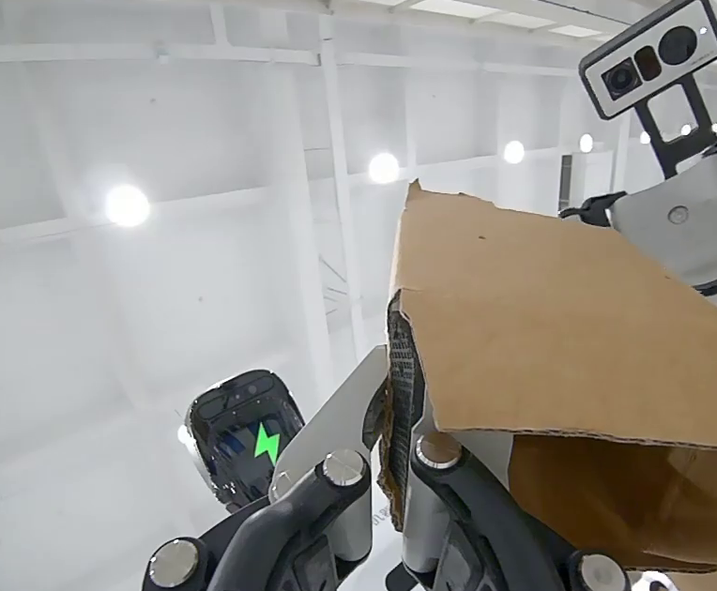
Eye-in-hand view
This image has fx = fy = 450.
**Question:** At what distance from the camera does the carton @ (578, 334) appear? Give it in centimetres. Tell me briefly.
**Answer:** The carton @ (578, 334) has a depth from the camera of 9.0 centimetres.

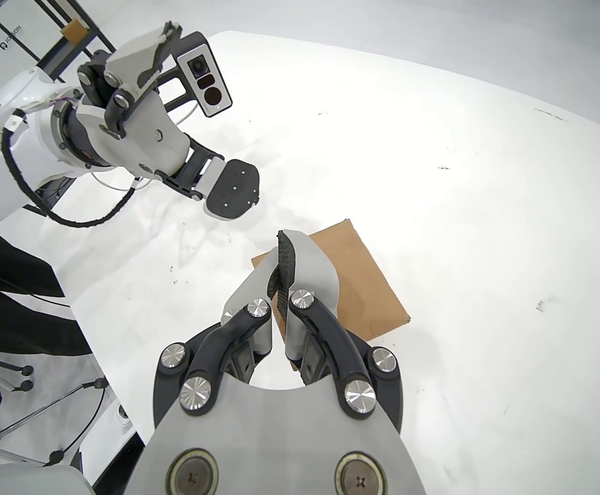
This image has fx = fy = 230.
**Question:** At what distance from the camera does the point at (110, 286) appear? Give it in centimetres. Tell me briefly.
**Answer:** The point at (110, 286) has a depth from the camera of 32.3 centimetres.

